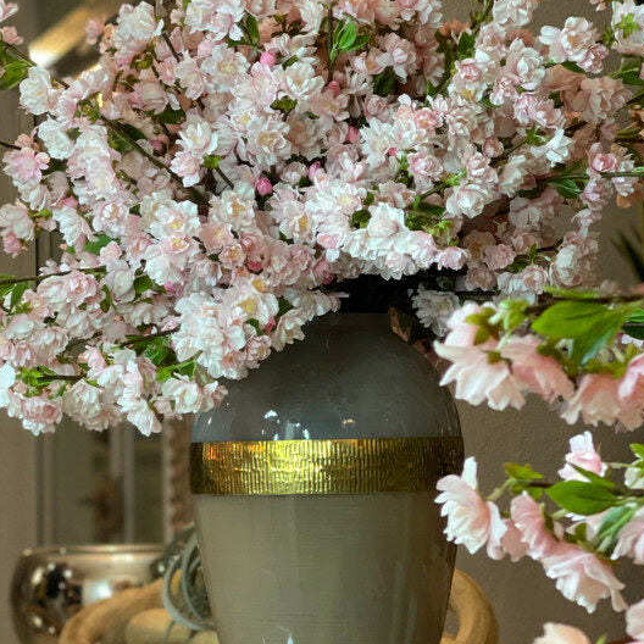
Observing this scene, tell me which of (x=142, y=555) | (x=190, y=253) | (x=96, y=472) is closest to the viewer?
(x=190, y=253)

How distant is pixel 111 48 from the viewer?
3.92ft

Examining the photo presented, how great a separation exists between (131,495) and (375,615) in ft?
10.1

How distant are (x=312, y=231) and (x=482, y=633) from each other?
0.53 m

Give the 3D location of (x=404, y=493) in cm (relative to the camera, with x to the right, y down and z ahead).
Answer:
(6, 12, 114)

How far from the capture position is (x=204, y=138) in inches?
43.5

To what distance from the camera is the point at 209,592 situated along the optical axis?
3.96 feet

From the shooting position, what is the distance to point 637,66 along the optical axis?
1186 millimetres

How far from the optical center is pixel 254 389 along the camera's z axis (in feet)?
3.85

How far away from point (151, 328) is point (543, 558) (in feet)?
1.75

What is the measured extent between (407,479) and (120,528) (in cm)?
316

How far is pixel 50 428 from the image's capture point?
3.89 feet

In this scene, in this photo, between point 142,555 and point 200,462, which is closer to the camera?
point 200,462

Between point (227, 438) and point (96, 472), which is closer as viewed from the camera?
point (227, 438)

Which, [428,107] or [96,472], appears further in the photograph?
[96,472]

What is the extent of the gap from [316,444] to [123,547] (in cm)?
99

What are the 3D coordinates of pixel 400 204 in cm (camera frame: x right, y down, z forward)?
(5, -8, 110)

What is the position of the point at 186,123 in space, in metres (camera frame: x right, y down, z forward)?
(-0.09, -0.14, 1.14)

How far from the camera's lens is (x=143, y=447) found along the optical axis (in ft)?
13.4

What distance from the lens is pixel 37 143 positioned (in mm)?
1193

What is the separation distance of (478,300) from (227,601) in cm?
28

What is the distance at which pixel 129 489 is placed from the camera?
418cm

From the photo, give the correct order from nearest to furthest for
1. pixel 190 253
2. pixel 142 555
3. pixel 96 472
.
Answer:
1. pixel 190 253
2. pixel 142 555
3. pixel 96 472
